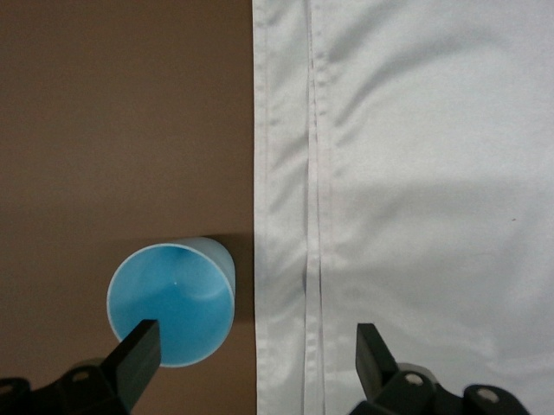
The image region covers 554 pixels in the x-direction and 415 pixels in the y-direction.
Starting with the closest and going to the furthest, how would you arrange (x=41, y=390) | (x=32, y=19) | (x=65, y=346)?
(x=41, y=390) → (x=32, y=19) → (x=65, y=346)

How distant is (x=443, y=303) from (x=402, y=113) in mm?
163

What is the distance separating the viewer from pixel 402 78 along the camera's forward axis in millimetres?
267

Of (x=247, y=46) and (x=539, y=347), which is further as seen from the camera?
(x=539, y=347)

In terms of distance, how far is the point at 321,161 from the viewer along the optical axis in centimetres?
27.1

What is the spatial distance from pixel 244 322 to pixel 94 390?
0.643 feet

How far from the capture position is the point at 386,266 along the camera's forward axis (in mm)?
281

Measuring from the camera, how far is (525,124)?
271mm

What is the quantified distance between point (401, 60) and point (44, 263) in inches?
13.32

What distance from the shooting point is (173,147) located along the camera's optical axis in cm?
27.3

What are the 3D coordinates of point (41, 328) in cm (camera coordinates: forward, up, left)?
(28.6, -10.1, 20.5)

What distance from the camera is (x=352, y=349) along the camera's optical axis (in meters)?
0.287

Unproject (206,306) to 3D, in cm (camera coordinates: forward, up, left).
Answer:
(27.6, -7.9, 6.0)

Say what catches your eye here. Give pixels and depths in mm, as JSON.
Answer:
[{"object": "cup", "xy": [172, 299], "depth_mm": 271}]

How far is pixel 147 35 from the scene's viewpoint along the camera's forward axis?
0.867ft

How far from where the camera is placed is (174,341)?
0.758 feet

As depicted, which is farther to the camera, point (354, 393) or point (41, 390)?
point (354, 393)

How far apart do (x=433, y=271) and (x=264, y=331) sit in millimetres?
152
